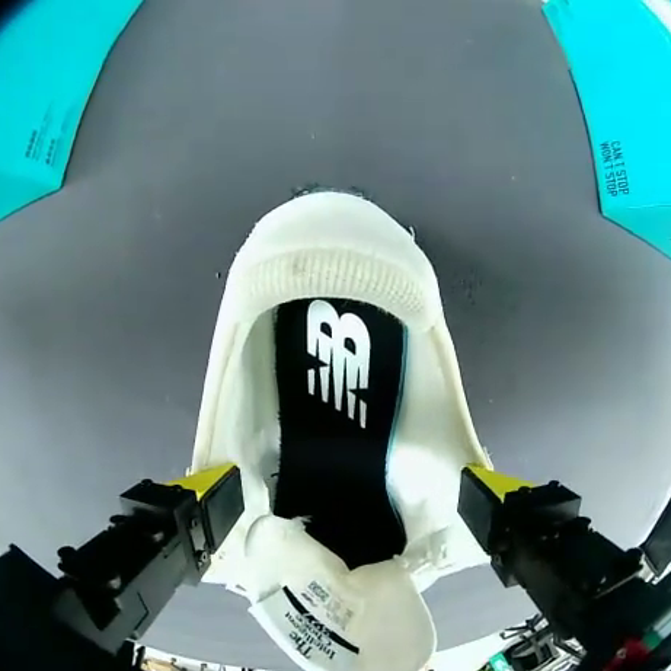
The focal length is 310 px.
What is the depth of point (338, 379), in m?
0.137
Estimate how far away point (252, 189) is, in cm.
14.4
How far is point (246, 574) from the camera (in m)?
0.101
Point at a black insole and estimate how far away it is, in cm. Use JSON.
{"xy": [339, 348], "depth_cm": 13.3}
